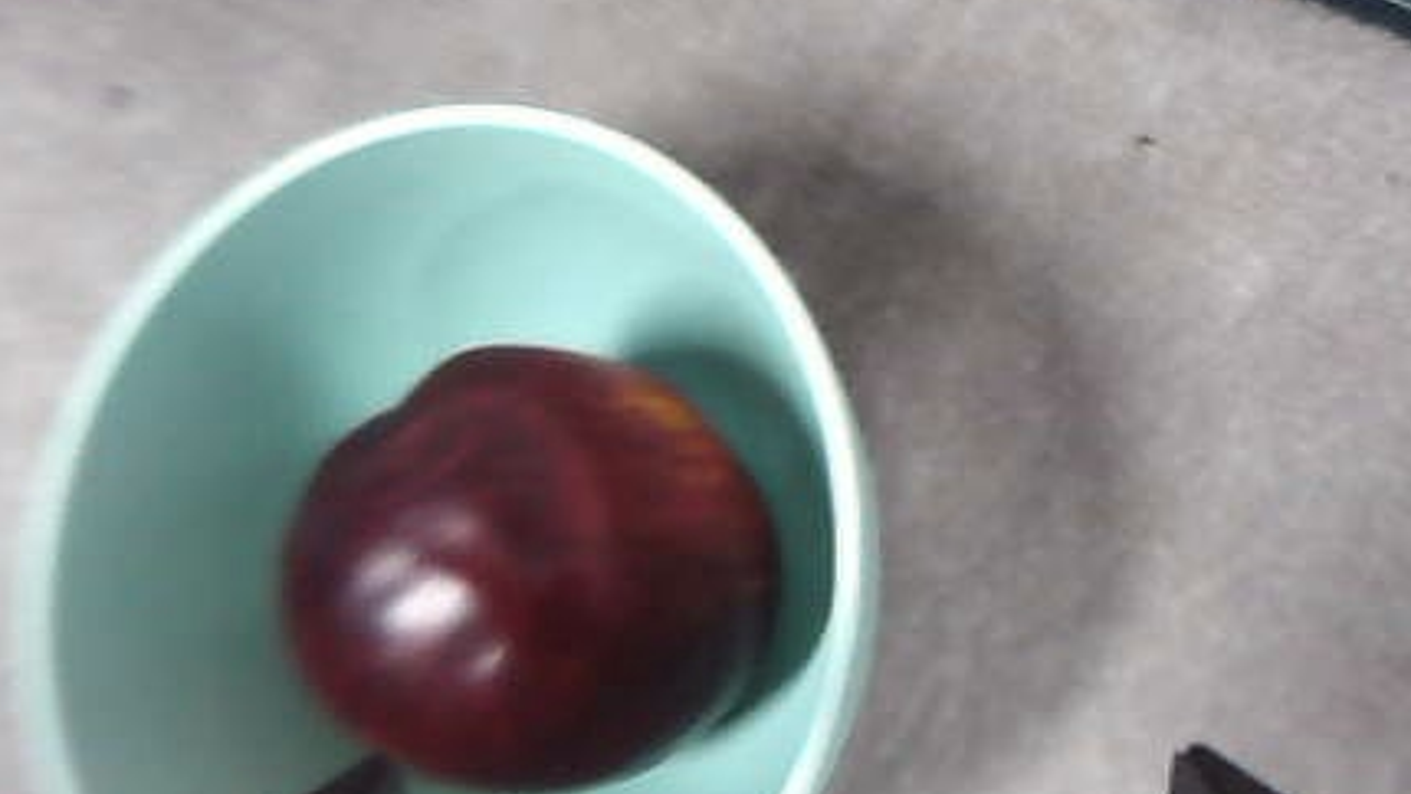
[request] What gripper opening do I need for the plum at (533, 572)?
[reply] 2.3 in
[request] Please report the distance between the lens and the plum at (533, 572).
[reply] 6.7 in
